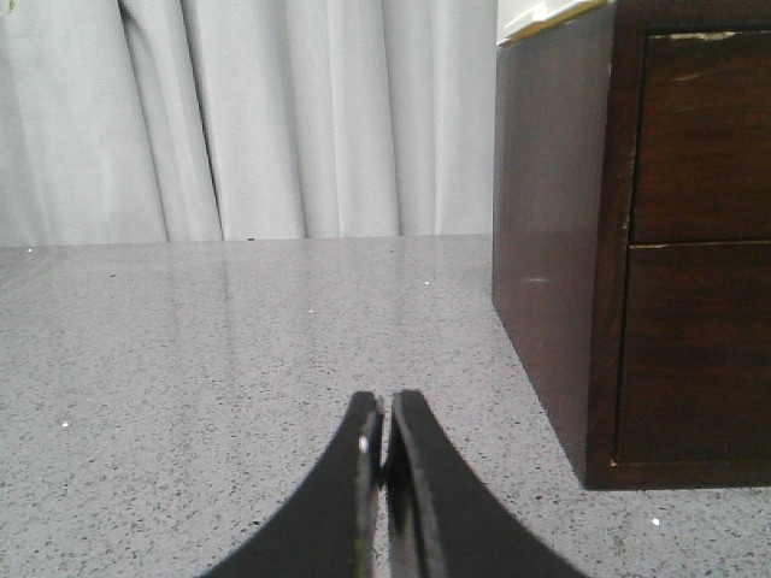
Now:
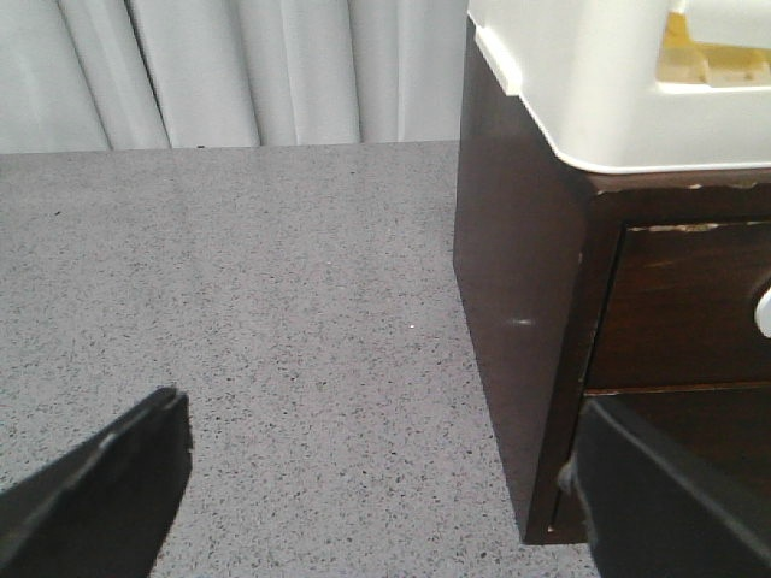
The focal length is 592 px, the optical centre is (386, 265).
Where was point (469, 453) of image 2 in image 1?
[517, 423]
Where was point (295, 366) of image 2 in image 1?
[331, 365]
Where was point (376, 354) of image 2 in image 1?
[415, 357]
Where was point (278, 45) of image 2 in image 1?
[328, 143]
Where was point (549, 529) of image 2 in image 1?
[612, 463]
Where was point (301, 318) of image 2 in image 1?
[339, 335]
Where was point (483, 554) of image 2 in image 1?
[539, 497]
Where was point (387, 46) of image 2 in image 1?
[424, 143]
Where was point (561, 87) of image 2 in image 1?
out of view
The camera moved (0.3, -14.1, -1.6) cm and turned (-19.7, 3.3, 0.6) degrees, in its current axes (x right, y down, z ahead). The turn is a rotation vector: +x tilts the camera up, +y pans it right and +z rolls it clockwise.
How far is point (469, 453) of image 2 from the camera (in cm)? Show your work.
Same point in image 1: (517, 423)
Lens distortion: small
With the camera's turn undone = (517, 423) rotated by (19.7, -3.3, -0.6) degrees = (479, 214)
Parallax in y = 214 - 453 = -239 px
Pixels from centre = 214 - 265 = -51 px
Depth = (focal length * move down - pixels from centre * move ahead) / parallax = (592 * (-14.1) - (-51) * (-1.6)) / (-239) = (-8347.2 - 81.6) / (-239) = -8428.8 / (-239) = 35.3 cm
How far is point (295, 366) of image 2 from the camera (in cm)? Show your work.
Same point in image 1: (331, 365)
Lens distortion: small
With the camera's turn undone = (331, 365) rotated by (19.7, -3.3, -0.6) degrees = (296, 160)
Parallax in y = 160 - 366 = -206 px
Pixels from centre = 160 - 265 = -105 px
Depth = (focal length * move down - pixels from centre * move ahead) / parallax = (592 * (-14.1) - (-105) * (-1.6)) / (-206) = (-8347.2 - 168) / (-206) = -8515.2 / (-206) = 41.3 cm
